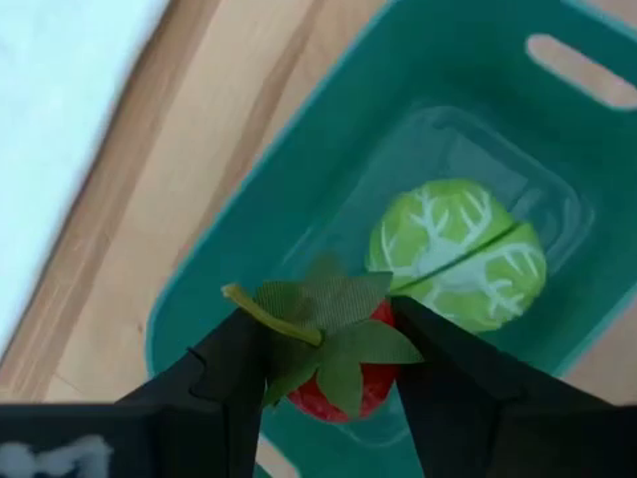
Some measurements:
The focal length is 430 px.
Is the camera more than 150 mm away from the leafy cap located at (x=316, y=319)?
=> No.
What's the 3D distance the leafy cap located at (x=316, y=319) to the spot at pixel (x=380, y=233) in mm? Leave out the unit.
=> 58
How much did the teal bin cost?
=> I can't tell its price from the photo.
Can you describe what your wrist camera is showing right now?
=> My black gripper is holding a red, strawberry-like item with green fabric-looking leaves and a stem over a teal bin. A light green toy-like piece with pale branching veins, resembling a cabbage, sits in the bin. The bin rests on a wooden surface, with something pale at the upper left.
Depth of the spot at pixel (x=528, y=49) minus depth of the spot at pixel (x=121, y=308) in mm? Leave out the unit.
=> -65
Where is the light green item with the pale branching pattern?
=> In the teal bin
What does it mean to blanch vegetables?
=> Boil briefly, then cool in ice water
